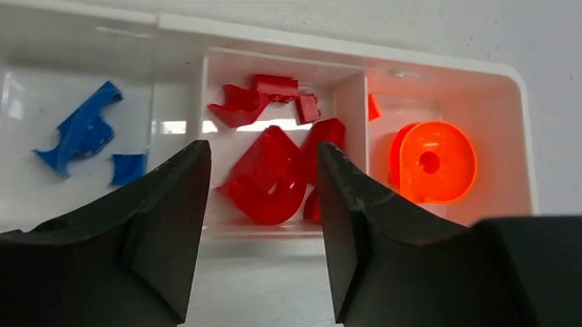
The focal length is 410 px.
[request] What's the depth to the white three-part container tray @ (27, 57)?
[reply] 20.1 cm
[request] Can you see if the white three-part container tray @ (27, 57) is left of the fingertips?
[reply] yep
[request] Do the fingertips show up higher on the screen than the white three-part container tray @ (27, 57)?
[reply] nope
